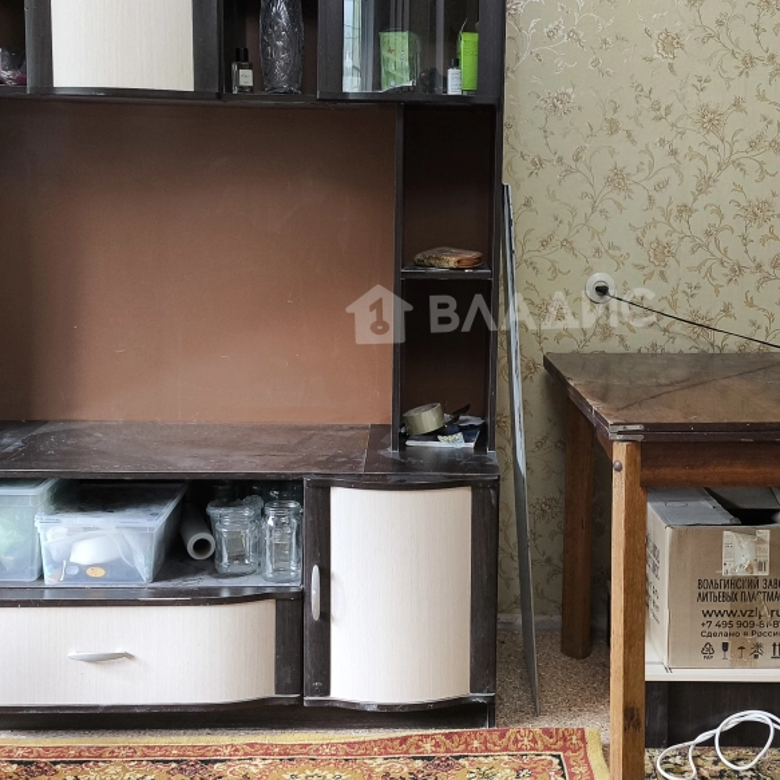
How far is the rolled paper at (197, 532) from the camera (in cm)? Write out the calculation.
Opposite edges: (185, 504), (205, 559)
True span ≈ 13.8 cm
Apparent span = √((205 - 185)² + (559 - 504)²) = 59 px
Focal length ≈ 1210 px
Depth = focal length · true span / apparent span = 1210 · 13.8 / 59 = 283.0 cm
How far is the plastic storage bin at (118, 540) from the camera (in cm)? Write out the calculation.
Opposite edges: (35, 522), (177, 522)
True span ≈ 31.6 cm
Apparent span = 177 - 35 = 142 px
Depth = focal length · true span / apparent span = 1210 · 31.6 / 142 = 269.3 cm
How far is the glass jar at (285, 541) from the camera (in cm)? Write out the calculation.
Opposite edges: (283, 499), (282, 582)
True span ≈ 18.1 cm
Apparent span = √((283 - 282)² + (582 - 499)²) = 83 px
Depth = focal length · true span / apparent span = 1210 · 18.1 / 83 = 263.9 cm
